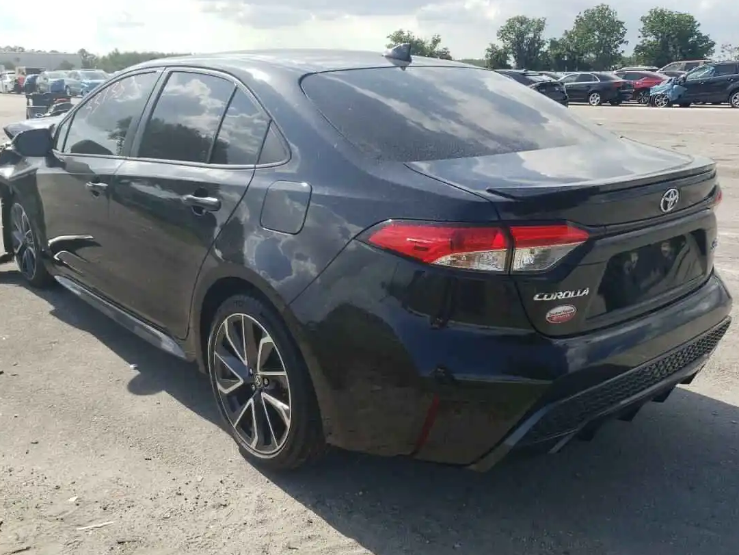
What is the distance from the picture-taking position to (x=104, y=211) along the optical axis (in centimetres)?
430

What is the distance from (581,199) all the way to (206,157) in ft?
5.88

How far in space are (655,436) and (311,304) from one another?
1.87 metres

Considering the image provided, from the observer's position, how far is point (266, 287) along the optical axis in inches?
119

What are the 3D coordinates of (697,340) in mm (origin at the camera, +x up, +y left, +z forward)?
(-255, -1330, 3151)

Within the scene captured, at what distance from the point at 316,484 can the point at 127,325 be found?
5.33 feet

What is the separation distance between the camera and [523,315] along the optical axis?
2.57 meters

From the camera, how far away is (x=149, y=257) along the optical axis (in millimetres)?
3888

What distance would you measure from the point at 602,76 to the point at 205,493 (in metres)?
34.1

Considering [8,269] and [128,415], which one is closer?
[128,415]

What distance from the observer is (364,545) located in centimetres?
289

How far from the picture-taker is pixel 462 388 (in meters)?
2.60

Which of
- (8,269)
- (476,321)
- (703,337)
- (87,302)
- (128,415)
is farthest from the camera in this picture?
(8,269)

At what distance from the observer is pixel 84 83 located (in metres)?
33.0

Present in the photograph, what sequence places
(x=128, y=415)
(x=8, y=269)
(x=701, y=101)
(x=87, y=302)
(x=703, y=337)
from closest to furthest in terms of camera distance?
1. (x=703, y=337)
2. (x=128, y=415)
3. (x=87, y=302)
4. (x=8, y=269)
5. (x=701, y=101)

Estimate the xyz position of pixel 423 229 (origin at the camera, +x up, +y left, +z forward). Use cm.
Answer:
(16, -18, 259)

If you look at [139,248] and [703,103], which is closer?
[139,248]

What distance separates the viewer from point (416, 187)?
268 centimetres

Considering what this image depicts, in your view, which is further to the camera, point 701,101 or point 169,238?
point 701,101

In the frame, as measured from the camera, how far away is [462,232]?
2537 mm

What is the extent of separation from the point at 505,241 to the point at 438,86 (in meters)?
1.37

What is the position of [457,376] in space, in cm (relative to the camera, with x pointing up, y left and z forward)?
(-33, -30, 258)

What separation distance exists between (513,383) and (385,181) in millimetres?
837
